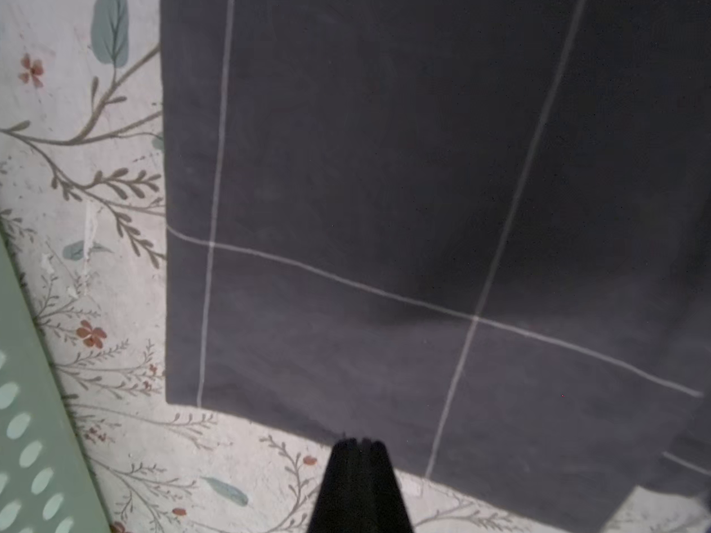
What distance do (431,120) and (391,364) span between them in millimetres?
78

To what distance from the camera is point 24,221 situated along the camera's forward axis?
0.16 meters

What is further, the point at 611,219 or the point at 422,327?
the point at 422,327

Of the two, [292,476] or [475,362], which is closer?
[475,362]

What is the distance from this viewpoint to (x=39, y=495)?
0.18 metres

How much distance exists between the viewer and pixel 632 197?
0.09 m

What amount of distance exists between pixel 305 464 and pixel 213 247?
0.10 meters

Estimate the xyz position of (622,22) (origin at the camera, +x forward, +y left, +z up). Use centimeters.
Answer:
(8.1, -6.1, 5.2)

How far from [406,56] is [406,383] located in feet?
0.32

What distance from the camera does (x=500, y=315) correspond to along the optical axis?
0.385ft

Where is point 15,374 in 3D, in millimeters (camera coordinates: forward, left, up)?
(166, 143, -42)

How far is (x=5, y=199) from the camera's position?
15.7cm

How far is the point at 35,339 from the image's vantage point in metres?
0.17

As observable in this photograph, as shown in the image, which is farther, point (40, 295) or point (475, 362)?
point (40, 295)

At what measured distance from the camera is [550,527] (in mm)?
160

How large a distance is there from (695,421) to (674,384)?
0.02 m

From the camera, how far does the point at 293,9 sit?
0.10 m

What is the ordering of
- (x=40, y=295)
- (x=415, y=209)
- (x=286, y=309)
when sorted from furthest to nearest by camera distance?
(x=40, y=295) → (x=286, y=309) → (x=415, y=209)

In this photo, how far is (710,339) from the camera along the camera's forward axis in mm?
102

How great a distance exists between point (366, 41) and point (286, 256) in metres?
0.07

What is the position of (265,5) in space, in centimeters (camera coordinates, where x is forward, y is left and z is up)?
(9.8, 2.4, 6.4)

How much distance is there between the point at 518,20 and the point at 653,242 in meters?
0.06

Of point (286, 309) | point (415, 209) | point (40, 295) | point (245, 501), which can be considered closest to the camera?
point (415, 209)
